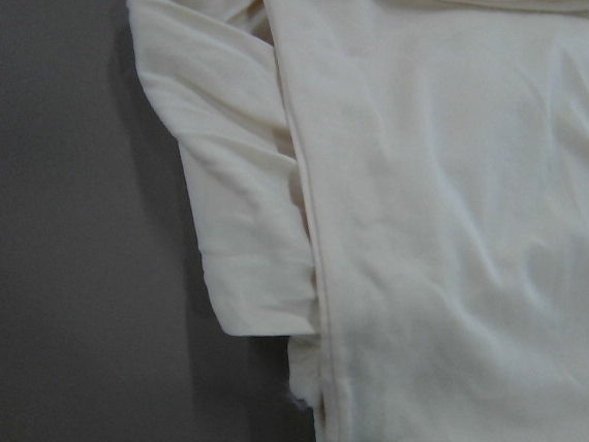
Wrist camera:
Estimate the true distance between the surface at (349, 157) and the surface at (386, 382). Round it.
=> About 0.08 m.
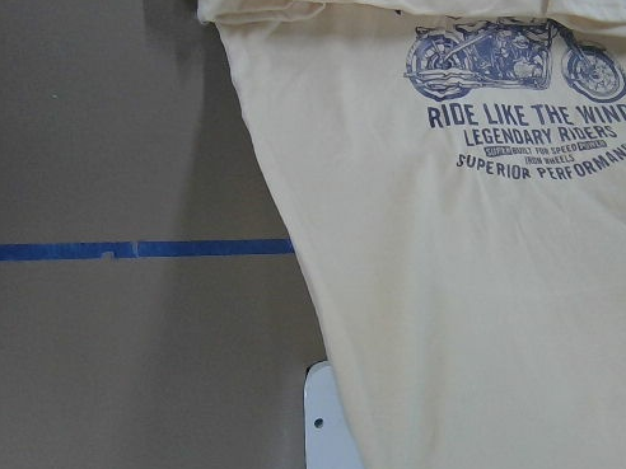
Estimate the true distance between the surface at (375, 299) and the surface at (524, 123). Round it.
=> About 0.18 m.
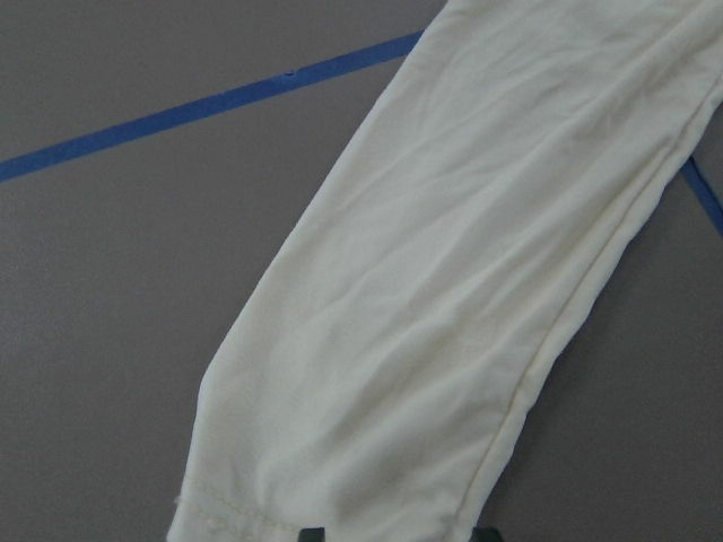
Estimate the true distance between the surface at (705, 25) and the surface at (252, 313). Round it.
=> About 0.23 m.
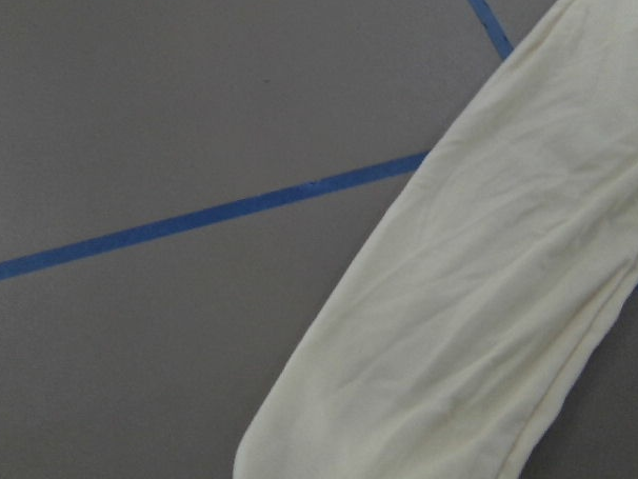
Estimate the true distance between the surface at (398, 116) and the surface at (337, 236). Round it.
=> About 0.08 m.
